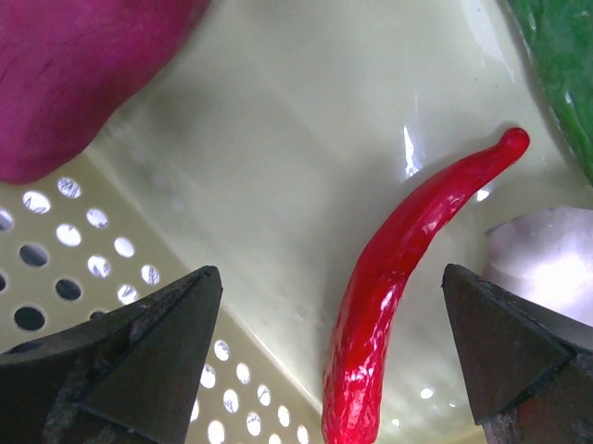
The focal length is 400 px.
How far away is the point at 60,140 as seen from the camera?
12.8 cm

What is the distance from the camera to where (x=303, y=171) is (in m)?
0.163

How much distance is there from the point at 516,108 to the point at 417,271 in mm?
76

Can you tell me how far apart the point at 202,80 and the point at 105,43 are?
47 mm

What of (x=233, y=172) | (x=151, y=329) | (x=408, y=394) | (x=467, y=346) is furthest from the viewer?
(x=408, y=394)

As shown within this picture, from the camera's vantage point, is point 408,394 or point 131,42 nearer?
point 131,42

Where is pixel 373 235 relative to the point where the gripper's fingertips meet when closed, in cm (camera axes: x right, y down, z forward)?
(1.8, -1.5, 0.8)

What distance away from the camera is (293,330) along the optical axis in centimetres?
19.3

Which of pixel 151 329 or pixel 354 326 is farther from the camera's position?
pixel 354 326

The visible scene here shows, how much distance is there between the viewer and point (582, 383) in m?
0.062

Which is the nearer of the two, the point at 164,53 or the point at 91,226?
the point at 164,53

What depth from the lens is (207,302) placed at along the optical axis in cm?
13.8

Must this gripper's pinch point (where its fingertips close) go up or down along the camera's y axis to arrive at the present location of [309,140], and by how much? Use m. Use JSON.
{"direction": "up", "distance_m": 0.052}

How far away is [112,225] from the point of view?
0.548 ft

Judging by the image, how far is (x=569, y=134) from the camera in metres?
0.124

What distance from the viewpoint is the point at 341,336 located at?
0.160m

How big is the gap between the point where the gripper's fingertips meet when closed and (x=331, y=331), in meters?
0.052

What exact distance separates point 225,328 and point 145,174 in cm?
7.7

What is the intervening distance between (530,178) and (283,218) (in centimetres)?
10.0

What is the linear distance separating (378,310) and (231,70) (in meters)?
0.106

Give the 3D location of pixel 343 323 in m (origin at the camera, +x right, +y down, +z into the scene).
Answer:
(0.019, 0.041, 0.160)

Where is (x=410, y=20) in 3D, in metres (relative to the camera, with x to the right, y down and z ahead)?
(0.040, -0.070, 0.137)

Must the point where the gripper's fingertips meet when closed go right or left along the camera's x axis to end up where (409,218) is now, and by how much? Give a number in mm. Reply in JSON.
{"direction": "right", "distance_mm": 28}

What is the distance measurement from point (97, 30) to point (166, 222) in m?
0.088

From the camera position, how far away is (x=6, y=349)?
115 millimetres

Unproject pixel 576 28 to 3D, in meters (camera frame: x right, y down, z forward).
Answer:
(0.082, -0.057, 0.110)

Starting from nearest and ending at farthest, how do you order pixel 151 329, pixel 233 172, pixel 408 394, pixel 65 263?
pixel 151 329
pixel 65 263
pixel 233 172
pixel 408 394
